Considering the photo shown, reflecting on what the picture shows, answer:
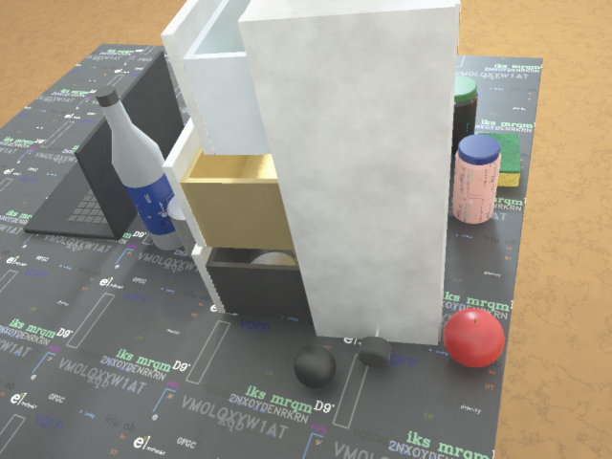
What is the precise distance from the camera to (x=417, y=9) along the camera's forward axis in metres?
0.391

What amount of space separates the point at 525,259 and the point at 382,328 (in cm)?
131.3

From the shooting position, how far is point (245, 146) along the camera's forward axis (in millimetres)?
548

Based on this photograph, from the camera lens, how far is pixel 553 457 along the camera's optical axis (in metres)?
1.379

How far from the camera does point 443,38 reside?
0.404m

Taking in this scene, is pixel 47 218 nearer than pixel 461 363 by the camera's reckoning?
No

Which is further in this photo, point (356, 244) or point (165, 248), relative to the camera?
point (165, 248)

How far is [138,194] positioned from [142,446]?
1.238ft

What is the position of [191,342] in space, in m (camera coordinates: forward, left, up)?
(0.784, 0.172, -0.171)

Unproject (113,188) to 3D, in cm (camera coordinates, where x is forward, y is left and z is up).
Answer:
(92.1, 34.1, 7.2)

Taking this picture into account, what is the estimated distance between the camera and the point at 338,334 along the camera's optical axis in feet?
2.443

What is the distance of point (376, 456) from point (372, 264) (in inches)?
9.17

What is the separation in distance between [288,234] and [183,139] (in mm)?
171

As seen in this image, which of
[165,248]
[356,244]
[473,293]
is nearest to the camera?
[356,244]

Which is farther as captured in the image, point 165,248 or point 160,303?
point 165,248

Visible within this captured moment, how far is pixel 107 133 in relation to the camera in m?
0.883

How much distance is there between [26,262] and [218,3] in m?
0.662

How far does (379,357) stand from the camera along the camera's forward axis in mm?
683

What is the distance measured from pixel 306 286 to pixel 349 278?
62 mm

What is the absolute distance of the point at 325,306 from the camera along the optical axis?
700 millimetres

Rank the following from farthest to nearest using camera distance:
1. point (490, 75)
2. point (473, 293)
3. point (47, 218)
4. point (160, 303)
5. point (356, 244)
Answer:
point (490, 75) → point (47, 218) → point (160, 303) → point (473, 293) → point (356, 244)

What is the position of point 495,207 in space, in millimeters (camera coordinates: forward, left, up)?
(880, -321, 36)

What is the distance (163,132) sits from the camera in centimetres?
106.8
